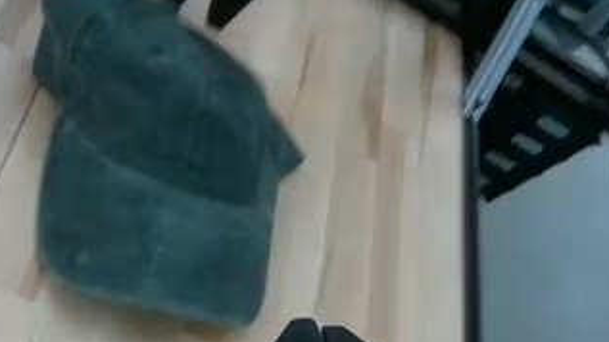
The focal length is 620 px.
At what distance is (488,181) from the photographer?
2.928ft

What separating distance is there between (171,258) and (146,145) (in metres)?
0.069

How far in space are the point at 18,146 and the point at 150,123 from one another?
3.39 inches

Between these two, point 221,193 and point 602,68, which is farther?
point 602,68

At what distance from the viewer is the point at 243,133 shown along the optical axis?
0.380 metres

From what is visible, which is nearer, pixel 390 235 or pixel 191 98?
pixel 191 98

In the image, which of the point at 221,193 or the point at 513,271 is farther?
the point at 513,271

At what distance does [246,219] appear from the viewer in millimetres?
392

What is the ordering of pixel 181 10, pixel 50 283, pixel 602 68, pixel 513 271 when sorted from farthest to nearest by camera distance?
pixel 513 271 → pixel 602 68 → pixel 181 10 → pixel 50 283

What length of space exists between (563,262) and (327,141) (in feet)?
6.236

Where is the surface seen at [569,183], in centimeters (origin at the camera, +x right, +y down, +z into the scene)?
(100.3, 5.3, 242.3)

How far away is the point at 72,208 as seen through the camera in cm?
35.0

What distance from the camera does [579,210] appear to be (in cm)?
237.4

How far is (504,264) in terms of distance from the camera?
2001mm

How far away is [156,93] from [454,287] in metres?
0.301

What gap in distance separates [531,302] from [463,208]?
1.572m

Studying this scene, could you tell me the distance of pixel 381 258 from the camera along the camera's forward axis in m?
0.491

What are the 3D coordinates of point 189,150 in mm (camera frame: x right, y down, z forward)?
(-68, -11, 365)

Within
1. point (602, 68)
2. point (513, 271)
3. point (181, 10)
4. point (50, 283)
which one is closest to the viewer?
point (50, 283)

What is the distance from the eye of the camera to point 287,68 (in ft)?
1.757

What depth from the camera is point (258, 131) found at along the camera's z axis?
0.400 metres

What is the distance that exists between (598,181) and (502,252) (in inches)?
30.58

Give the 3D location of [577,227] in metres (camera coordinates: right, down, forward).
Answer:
(0.997, 0.212, 2.321)
